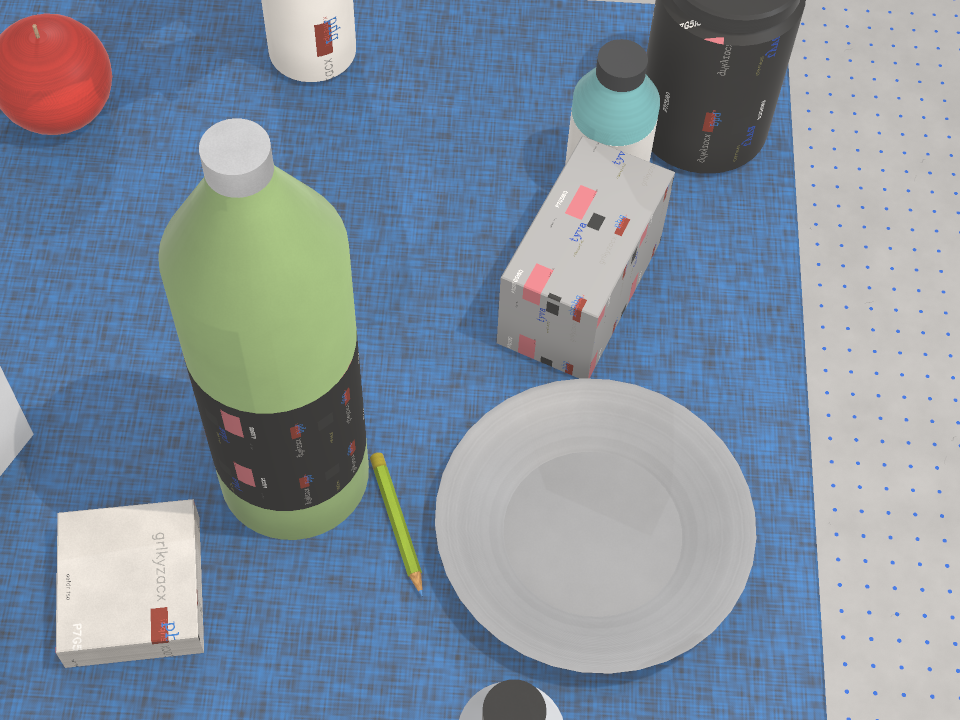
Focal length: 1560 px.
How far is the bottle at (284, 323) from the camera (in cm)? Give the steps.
Real span ≈ 8.5 cm
Edge pixels: (183, 352), (353, 304)
Span in the image = √((353 - 183)² + (352 - 304)²) = 177 px
Depth = focal length × real span / span in the image = 1560 × 8.5 / 177 = 74.9 cm
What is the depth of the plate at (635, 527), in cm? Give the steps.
Real span ≈ 18.2 cm
Edge pixels: (435, 518), (755, 533)
Span in the image = √((755 - 435)² + (533 - 518)²) = 320 px
Depth = focal length × real span / span in the image = 1560 × 18.2 / 320 = 88.7 cm
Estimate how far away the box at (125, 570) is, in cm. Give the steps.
Real span ≈ 8.6 cm
Edge pixels: (119, 507), (135, 659)
Span in the image = √((135 - 119)² + (659 - 507)²) = 153 px
Depth = focal length × real span / span in the image = 1560 × 8.6 / 153 = 87.7 cm
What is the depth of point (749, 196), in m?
1.035
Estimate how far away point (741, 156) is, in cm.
102.9
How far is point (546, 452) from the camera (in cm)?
93.0
